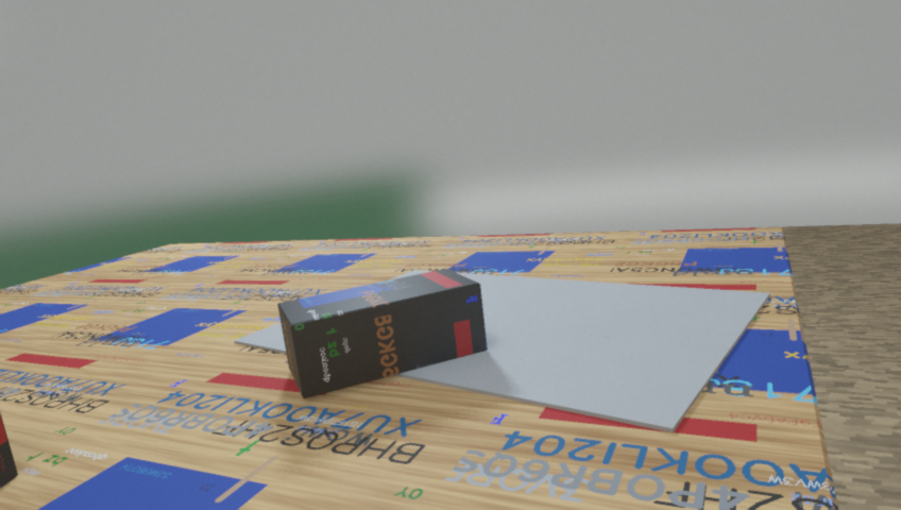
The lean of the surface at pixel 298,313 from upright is 90°.
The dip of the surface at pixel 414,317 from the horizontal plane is 90°.
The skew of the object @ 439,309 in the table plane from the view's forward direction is 69°.
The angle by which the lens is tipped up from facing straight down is 78°.
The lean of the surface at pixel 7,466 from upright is 0°.
